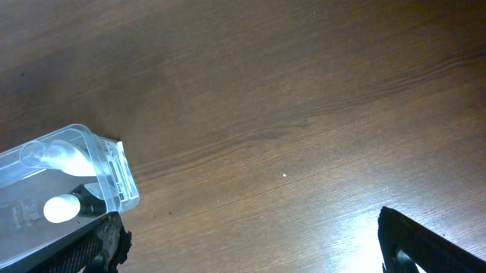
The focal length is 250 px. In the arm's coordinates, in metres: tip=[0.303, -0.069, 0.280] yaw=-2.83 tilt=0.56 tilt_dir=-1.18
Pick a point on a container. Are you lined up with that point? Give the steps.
Container: at (70, 158)
Going straight down, the gripper lands at: (250, 181)
Gap right in the picture ≈ -0.229 m
Gap up in the picture ≈ 0.031 m
Picture right, in the arm's axes = (cos(yaw), sin(yaw)) = (cos(-2.83), sin(-2.83)) = (-0.952, -0.307)
Picture up, in the arm's axes = (-sin(yaw), cos(yaw)) = (0.307, -0.952)
Move = gap right × picture right + gap up × picture up = -0.229 × (-0.952, -0.307) + 0.031 × (0.307, -0.952) = (0.228, 0.041) m
New position = tip + move = (0.303, -0.069) + (0.228, 0.041) = (0.531, -0.028) m
Distance to move = √(0.228² + 0.041²) = 0.232 m
Lined up (within 0.02 m)? 0.232 ≥ 0.02, so no
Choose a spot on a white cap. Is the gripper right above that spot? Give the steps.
White cap: at (63, 205)
Going straight down, the gripper lands at: (250, 181)
Gap right in the picture ≈ -0.217 m
Gap up in the picture ≈ -0.025 m
Picture right, in the arm's axes = (cos(yaw), sin(yaw)) = (cos(-2.83), sin(-2.83)) = (-0.952, -0.307)
Picture up, in the arm's axes = (-sin(yaw), cos(yaw)) = (0.307, -0.952)
Move = gap right × picture right + gap up × picture up = -0.217 × (-0.952, -0.307) + (-0.025) × (0.307, -0.952) = (0.199, 0.090) m
New position = tip + move = (0.303, -0.069) + (0.199, 0.090) = (0.502, 0.021) m
Distance to move = √(0.199² + 0.090²) = 0.218 m
Lined up (within 0.02 m)? 0.218 ≥ 0.02, so no
